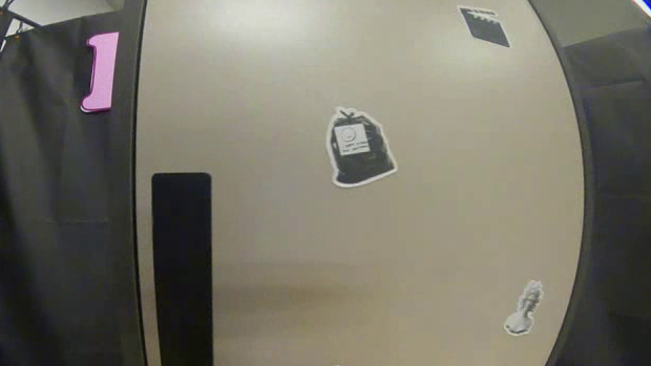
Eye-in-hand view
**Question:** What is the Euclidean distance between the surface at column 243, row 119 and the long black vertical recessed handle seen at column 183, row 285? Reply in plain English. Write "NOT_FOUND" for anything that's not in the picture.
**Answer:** Estimated: 117 millimetres.

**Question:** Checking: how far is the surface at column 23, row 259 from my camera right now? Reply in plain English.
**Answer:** Estimated at 589 millimetres.

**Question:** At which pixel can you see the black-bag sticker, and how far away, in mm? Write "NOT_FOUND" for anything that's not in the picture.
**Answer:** column 359, row 149, 206 millimetres

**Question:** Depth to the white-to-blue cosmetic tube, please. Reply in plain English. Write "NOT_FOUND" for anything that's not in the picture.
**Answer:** NOT_FOUND

